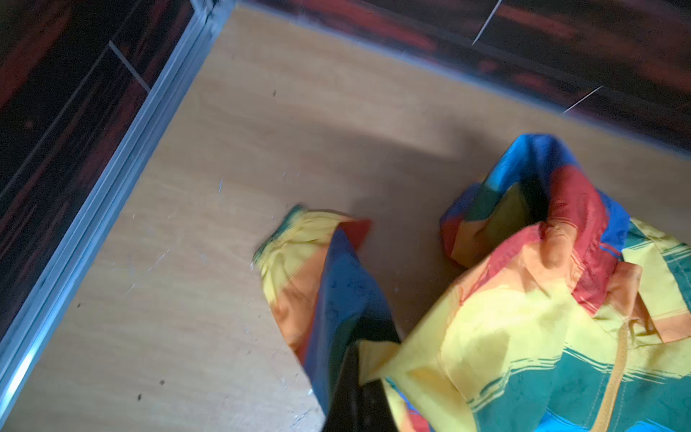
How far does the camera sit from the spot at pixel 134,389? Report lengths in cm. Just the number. 26
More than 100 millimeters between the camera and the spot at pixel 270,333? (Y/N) Y
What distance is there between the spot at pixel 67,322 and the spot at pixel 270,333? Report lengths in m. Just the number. 0.22
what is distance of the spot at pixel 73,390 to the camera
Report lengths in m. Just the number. 0.25
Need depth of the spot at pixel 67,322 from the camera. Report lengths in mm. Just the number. 263
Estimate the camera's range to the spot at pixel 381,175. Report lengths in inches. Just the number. 14
